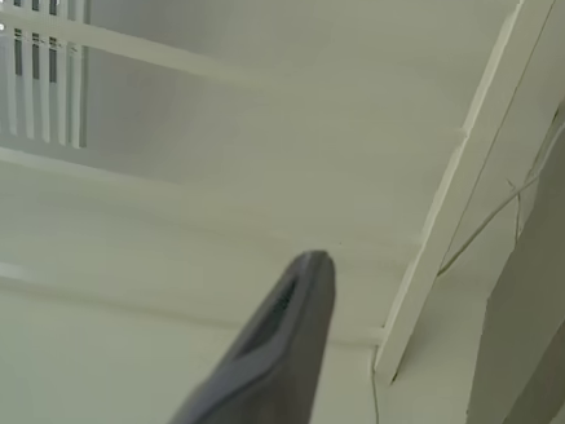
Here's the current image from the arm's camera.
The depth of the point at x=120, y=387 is 103cm.
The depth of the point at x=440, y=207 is 87cm.
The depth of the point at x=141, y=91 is 106cm.
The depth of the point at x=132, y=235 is 107cm.
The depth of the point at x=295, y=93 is 81cm.
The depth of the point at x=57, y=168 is 91cm.
